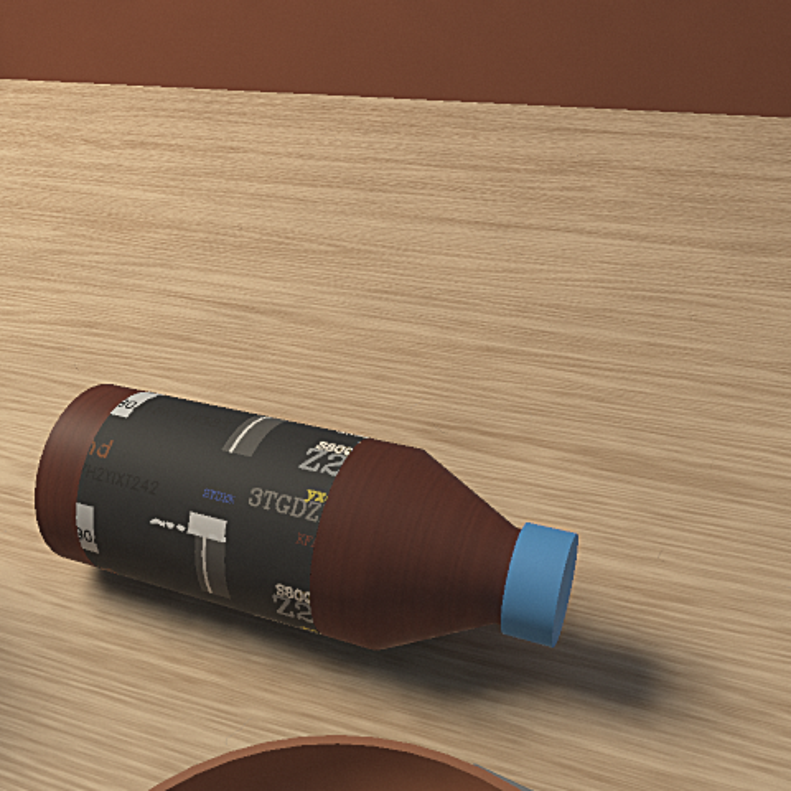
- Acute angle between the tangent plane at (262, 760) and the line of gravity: 10 deg
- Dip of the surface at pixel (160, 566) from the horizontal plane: 85 deg
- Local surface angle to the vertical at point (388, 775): 21 deg
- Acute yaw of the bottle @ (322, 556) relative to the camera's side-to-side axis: 20 deg
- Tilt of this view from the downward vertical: 57 deg
